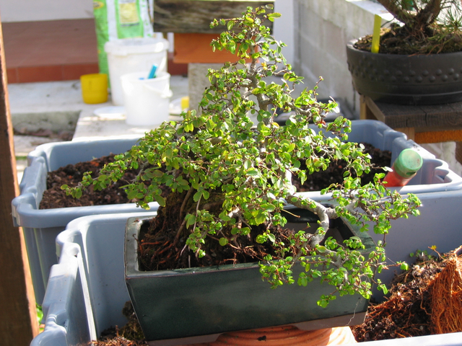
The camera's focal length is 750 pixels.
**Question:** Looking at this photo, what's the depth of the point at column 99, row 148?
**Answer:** Around 1.69 m

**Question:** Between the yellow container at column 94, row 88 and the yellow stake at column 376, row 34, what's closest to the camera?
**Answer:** The yellow stake

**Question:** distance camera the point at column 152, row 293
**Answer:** Around 1.08 m

